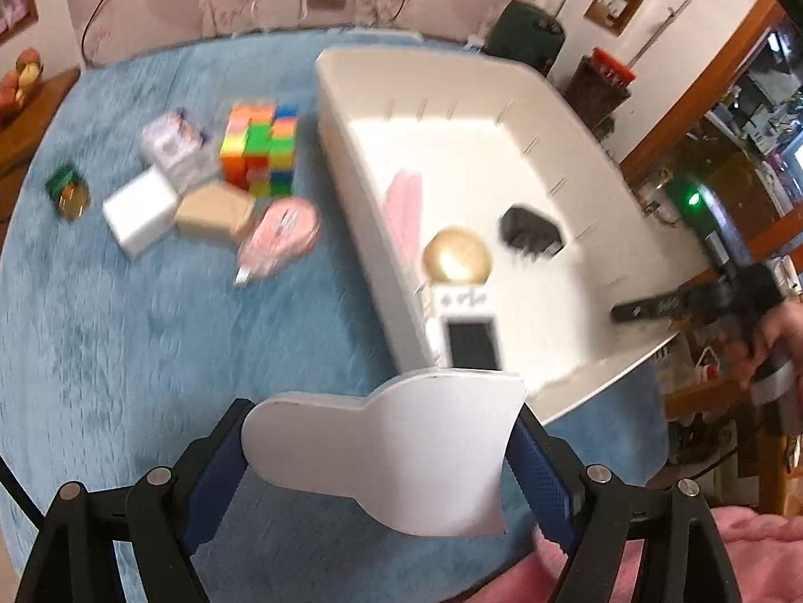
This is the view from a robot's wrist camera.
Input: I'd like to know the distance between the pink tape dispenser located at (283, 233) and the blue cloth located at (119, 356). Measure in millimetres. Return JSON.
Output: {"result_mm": 162}
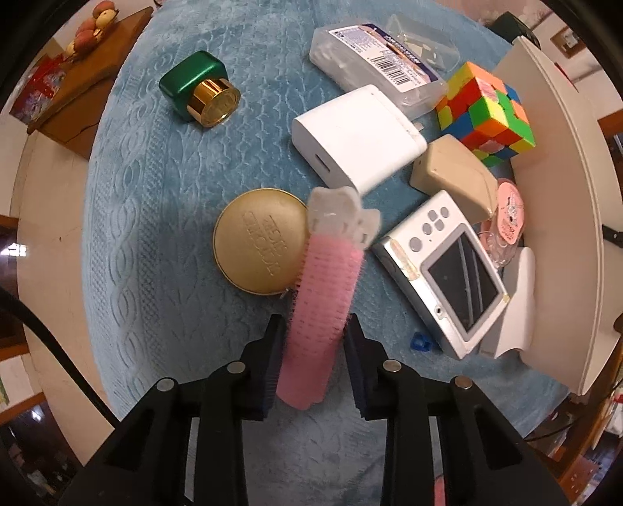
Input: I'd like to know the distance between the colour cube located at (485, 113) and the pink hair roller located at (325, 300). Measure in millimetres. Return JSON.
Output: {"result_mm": 140}
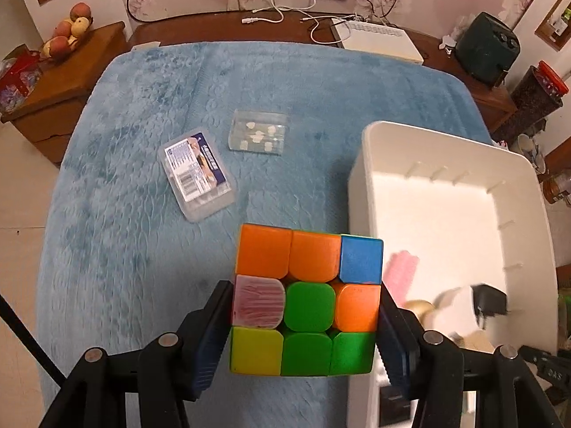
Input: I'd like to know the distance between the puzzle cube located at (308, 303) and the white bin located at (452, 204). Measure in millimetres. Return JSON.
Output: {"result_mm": 296}
